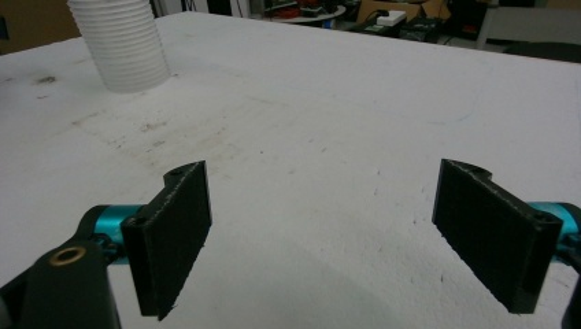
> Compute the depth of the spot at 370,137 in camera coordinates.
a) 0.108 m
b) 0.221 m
b
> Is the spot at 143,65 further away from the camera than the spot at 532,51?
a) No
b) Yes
a
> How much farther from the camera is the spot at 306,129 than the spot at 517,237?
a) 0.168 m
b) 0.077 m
a
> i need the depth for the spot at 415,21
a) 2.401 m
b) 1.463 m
b
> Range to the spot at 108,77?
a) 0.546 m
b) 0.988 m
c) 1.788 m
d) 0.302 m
d
